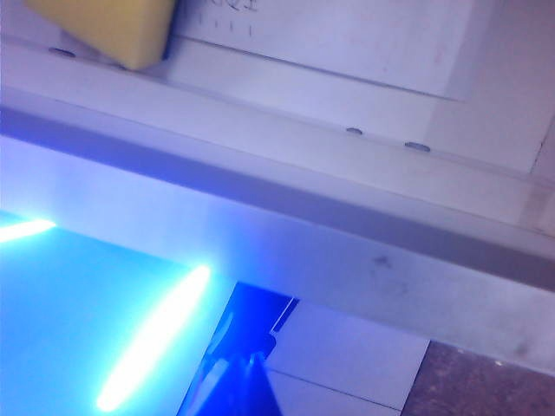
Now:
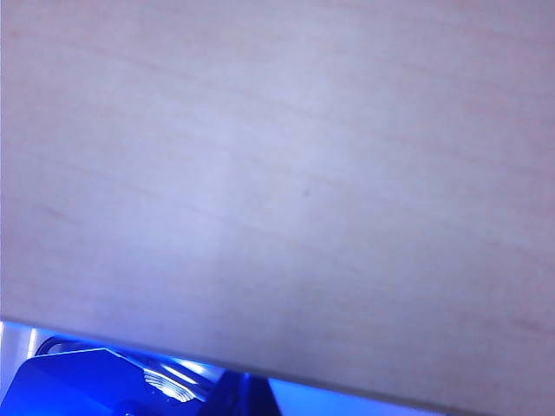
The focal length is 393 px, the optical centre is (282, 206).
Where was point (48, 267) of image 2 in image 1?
out of view
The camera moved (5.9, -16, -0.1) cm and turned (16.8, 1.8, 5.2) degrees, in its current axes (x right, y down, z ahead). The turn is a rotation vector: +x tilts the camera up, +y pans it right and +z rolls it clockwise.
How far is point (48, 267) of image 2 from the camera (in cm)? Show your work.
Same point in image 1: out of view, so can't triangulate
Depth ≈ 7.2 cm
